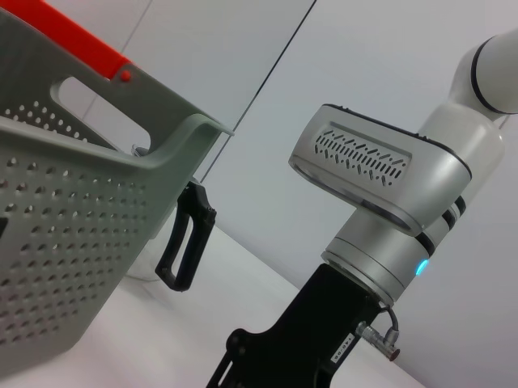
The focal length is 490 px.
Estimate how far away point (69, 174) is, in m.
0.226
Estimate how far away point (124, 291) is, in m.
0.482
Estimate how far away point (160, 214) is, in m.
0.319
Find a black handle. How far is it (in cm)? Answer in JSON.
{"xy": [193, 202], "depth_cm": 49.5}
